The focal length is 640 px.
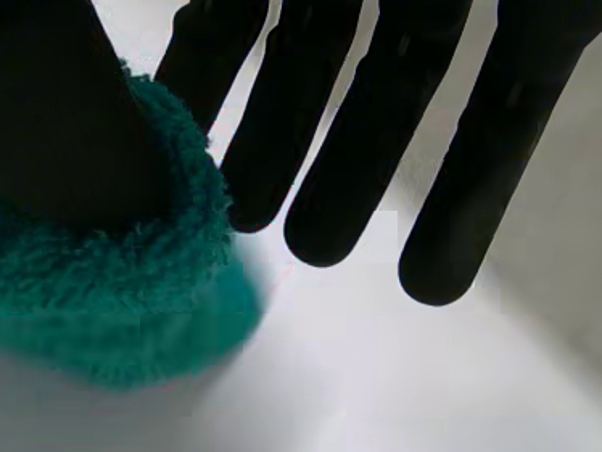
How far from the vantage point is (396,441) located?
10.53 inches

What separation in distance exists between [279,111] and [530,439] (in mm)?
293

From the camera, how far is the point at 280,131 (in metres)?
0.141

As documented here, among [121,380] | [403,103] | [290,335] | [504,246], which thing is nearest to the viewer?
[403,103]

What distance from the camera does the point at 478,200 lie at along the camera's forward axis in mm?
125

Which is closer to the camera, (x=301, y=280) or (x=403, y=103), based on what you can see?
(x=403, y=103)

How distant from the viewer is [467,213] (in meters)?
0.126

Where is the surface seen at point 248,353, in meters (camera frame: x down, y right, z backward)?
(0.049, -0.020, -0.244)

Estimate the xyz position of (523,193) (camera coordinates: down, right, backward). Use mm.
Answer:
(-29, 207, -621)

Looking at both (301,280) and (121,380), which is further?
(301,280)

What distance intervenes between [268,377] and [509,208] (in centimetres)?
44.7

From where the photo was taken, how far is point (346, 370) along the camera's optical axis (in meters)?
0.284

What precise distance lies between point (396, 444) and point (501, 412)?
12.1 cm

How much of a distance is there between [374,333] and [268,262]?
0.224ft

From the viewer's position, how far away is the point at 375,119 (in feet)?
0.438

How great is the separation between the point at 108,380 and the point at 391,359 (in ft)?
0.563

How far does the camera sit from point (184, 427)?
194mm

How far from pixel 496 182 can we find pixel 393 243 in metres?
0.327

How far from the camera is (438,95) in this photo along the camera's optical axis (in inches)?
25.37

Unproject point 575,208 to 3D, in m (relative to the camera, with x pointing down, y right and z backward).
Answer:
(-0.015, 0.247, -0.604)

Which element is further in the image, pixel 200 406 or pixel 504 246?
pixel 504 246

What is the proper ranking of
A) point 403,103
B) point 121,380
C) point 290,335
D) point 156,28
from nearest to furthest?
1. point 403,103
2. point 121,380
3. point 290,335
4. point 156,28

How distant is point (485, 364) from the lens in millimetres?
399
